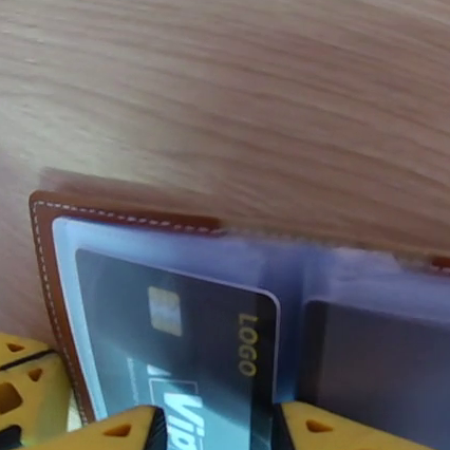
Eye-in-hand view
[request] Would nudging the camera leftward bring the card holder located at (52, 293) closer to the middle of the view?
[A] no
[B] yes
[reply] B
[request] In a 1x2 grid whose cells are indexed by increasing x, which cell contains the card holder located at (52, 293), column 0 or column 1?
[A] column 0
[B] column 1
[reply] A
